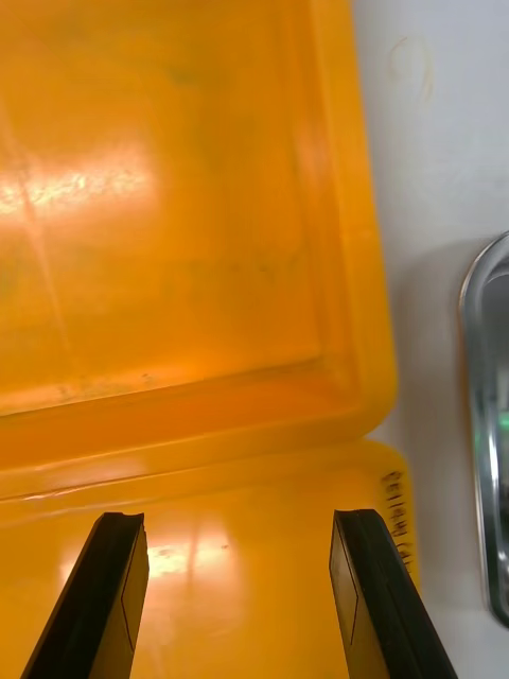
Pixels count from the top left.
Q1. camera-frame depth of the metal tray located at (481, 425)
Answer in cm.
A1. 25.9 centimeters.

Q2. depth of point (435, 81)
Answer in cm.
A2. 22.1 centimeters.

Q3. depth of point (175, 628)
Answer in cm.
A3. 29.1 centimeters.

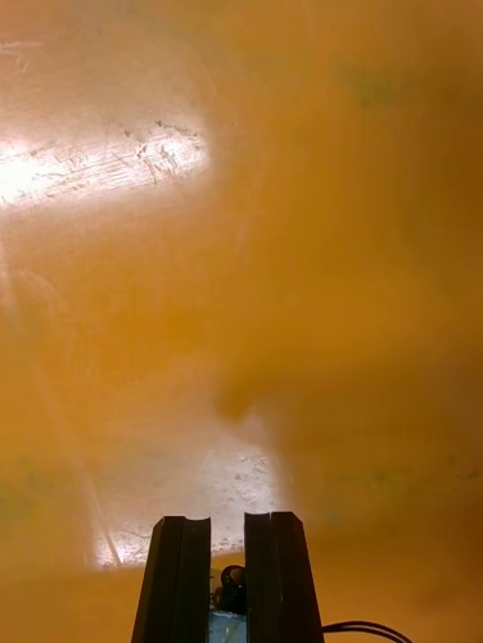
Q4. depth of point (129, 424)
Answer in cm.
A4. 13.9 centimeters.

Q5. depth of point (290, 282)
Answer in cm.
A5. 12.4 centimeters.

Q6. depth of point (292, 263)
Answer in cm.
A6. 12.2 centimeters.

